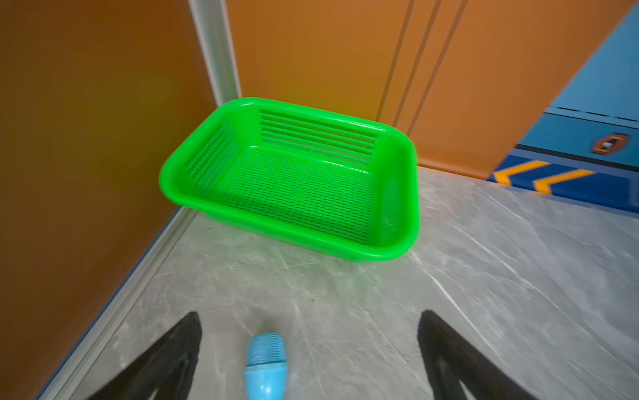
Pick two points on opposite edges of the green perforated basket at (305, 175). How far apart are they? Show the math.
True span ≈ 36.9 cm
Opposite edges: (185, 140), (417, 207)
Span in the image = √((417 - 185)² + (207 - 140)²) = 241 px
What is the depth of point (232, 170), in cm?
45.7
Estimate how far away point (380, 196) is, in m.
0.43
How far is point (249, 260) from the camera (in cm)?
35.0
